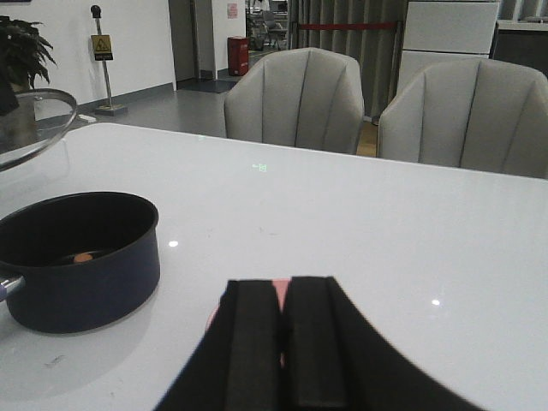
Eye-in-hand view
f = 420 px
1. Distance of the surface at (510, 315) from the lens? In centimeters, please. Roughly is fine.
Roughly 46 cm.
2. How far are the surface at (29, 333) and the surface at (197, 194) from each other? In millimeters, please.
I get 361 mm.
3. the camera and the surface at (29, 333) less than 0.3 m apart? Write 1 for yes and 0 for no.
0
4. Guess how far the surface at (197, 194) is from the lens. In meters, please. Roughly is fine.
I'd say 0.74 m.
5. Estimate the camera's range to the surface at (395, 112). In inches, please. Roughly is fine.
Close to 48 in.
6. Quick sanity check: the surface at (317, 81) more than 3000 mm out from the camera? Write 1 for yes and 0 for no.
0
